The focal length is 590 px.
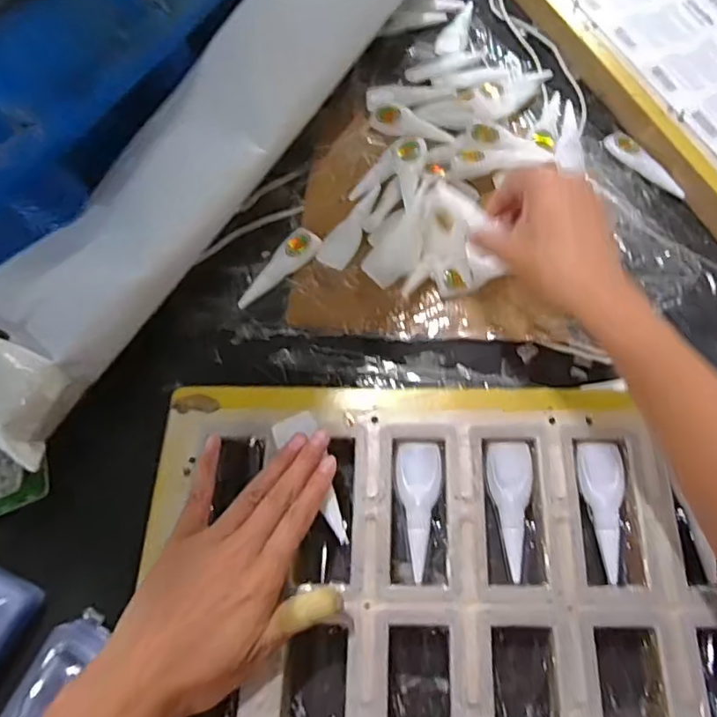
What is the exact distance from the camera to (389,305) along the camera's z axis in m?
0.487

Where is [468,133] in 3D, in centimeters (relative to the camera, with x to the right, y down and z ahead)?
(10.1, -20.6, 51.3)

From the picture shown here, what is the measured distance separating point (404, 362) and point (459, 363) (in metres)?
0.044

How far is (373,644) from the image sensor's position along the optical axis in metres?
0.373

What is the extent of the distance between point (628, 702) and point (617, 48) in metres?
0.533

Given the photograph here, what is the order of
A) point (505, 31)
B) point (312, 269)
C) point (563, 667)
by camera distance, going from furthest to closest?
1. point (505, 31)
2. point (312, 269)
3. point (563, 667)

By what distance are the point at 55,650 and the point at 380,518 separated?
0.213 metres

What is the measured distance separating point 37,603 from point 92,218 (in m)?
0.265

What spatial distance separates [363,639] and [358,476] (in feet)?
0.315

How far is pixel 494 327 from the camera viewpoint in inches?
18.52

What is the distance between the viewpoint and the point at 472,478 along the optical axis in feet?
1.312

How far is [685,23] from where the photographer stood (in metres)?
0.532

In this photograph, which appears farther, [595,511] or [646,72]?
[646,72]

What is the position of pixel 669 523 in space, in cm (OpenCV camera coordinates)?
(20.4, 10.6, 37.9)

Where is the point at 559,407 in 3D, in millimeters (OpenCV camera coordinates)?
(143, 33, 409)

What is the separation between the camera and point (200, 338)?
1.604 ft

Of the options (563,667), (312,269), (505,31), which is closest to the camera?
(563,667)

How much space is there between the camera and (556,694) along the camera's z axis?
0.357 metres

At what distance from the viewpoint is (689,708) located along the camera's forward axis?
13.62 inches

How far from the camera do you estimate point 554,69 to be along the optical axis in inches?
22.41

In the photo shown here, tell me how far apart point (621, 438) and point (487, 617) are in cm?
14.8

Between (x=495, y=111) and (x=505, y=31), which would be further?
(x=505, y=31)

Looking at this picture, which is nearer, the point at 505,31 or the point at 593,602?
the point at 593,602
